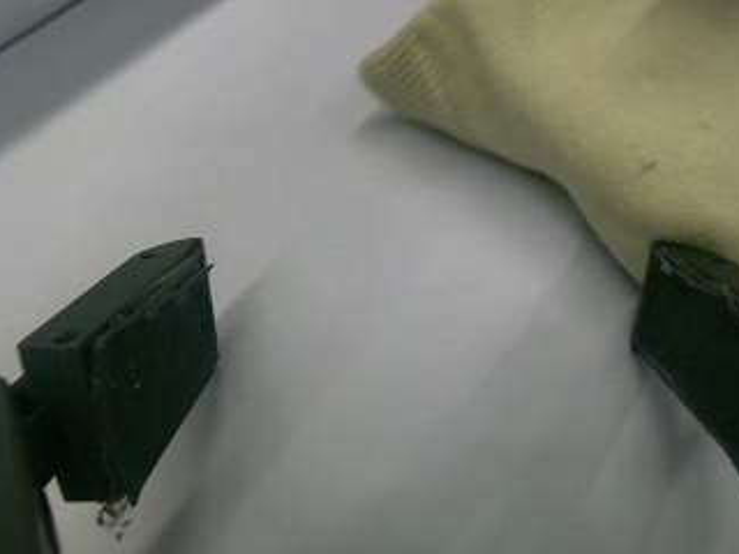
The distance from the camera to the spot at (377, 370) is 10.3 centimeters.
The distance from the spot at (377, 370) to the spot at (146, 93) is 9.5 centimeters.
The vector from the spot at (17, 93) to the spot at (15, 238) has a length of 4.4 centimeters.
The spot at (338, 65) lies at a distance from the spot at (620, 506) of about 12.1 centimeters.
